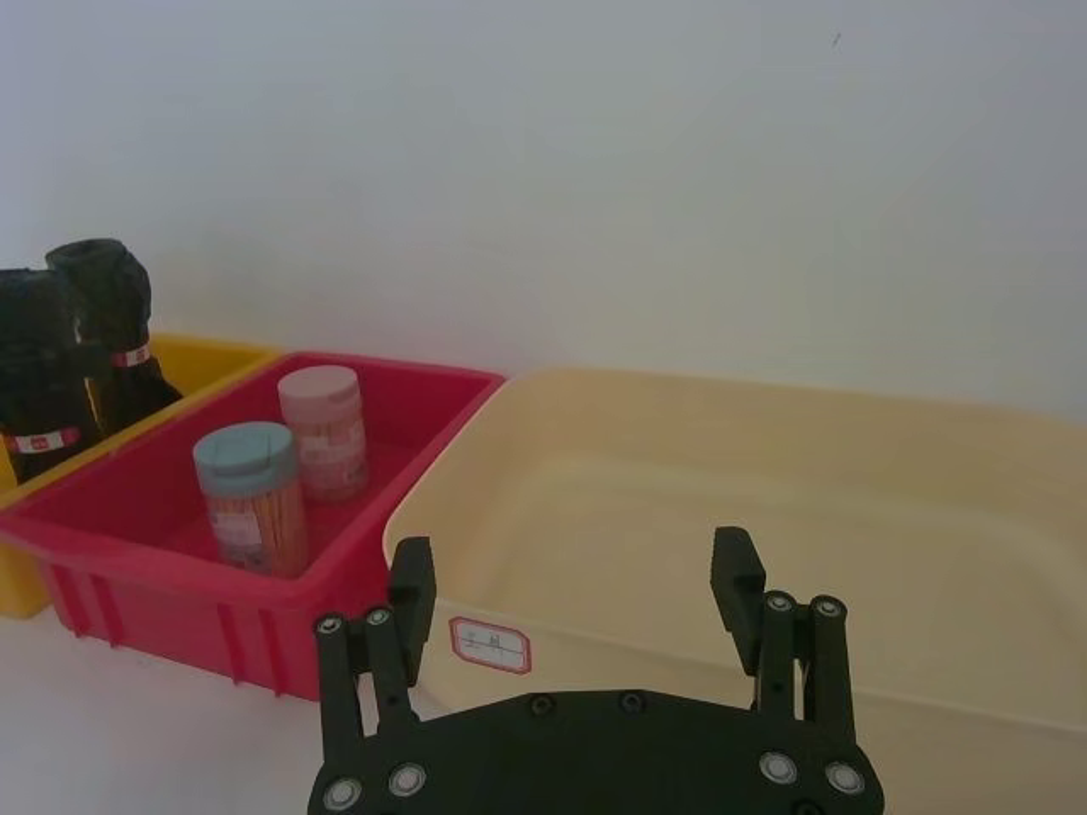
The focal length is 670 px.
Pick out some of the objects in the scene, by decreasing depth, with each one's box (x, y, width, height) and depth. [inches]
yellow plastic bin: [0, 334, 279, 284]; 20.6 in
beige plastic bin: [386, 370, 701, 445]; 16.9 in
black wrapped bottle: [46, 238, 134, 197]; 16.4 in
black wrapped bottle: [0, 270, 100, 214]; 14.3 in
red plastic bin: [0, 353, 503, 347]; 11.4 in

